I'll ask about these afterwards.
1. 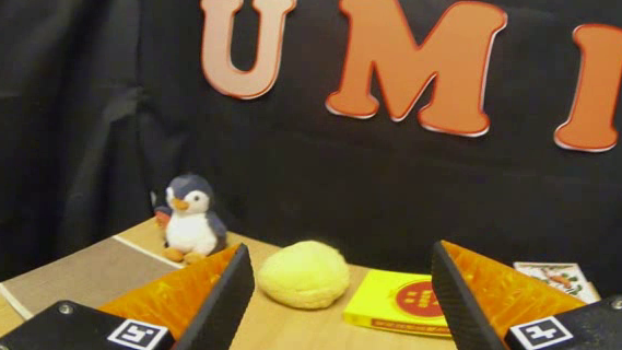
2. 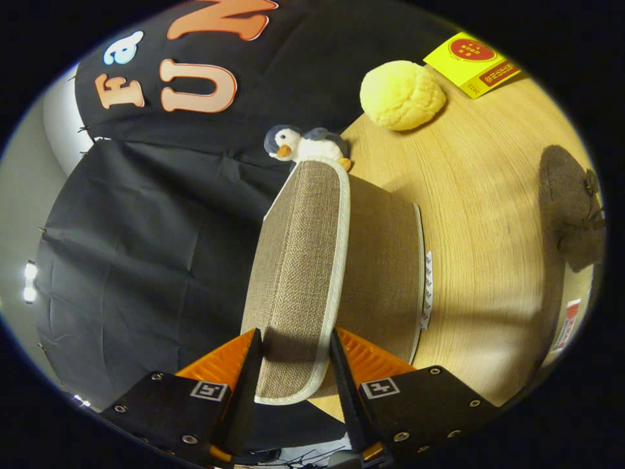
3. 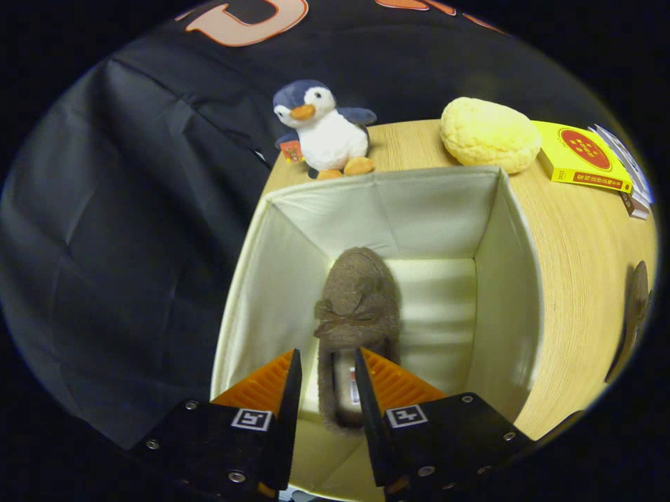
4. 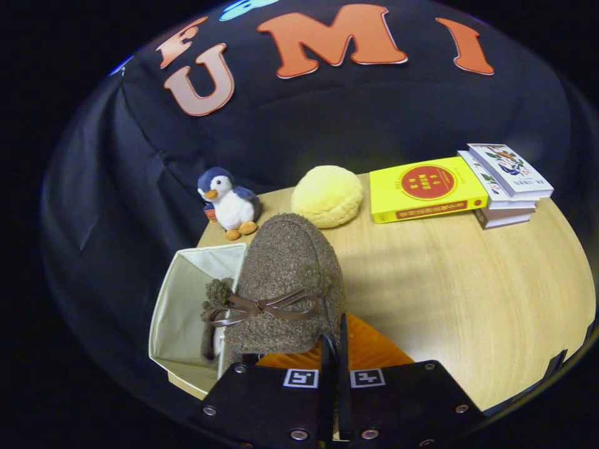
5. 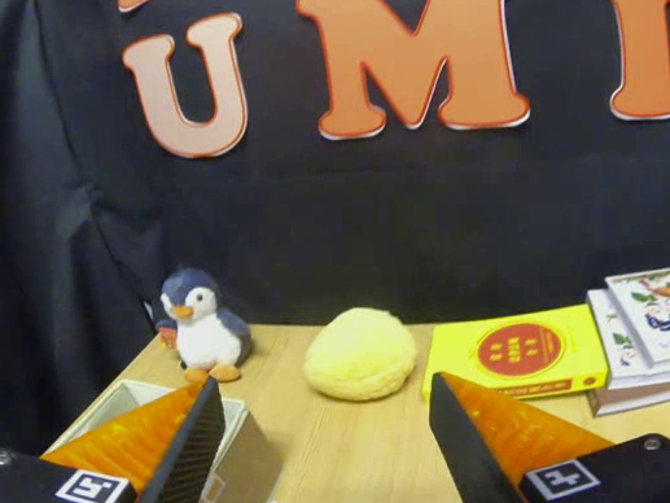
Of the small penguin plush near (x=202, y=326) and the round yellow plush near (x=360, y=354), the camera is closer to the round yellow plush.
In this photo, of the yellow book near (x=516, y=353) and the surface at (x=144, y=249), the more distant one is the surface at (x=144, y=249).
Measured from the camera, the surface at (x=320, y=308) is 38.1 inches away.
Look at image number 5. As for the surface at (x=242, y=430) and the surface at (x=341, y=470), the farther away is the surface at (x=341, y=470).
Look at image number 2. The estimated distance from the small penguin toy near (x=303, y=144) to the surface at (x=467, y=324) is 19.7 inches.
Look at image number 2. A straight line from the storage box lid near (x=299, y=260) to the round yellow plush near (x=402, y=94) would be 12.3 inches long.
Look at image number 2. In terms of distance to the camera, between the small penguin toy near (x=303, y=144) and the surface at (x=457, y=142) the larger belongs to the small penguin toy near (x=303, y=144).
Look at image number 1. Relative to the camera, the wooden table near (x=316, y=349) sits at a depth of 21.9 inches.
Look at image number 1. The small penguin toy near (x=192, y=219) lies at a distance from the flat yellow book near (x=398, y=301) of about 17.9 inches.
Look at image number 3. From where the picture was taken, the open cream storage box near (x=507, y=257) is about 5.1 inches away.
